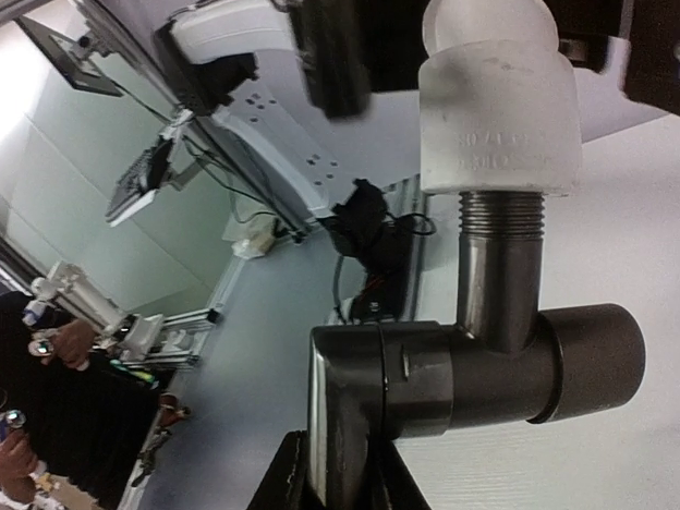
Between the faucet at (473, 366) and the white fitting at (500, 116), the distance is 5.3 cm.
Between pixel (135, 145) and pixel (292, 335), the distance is 117.6 cm.
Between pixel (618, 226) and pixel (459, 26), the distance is 43.1 cm.
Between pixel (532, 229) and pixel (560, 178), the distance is 1.3 cm.
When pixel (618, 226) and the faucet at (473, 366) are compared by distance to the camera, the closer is the faucet at (473, 366).
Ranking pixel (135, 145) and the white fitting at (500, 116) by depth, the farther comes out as pixel (135, 145).
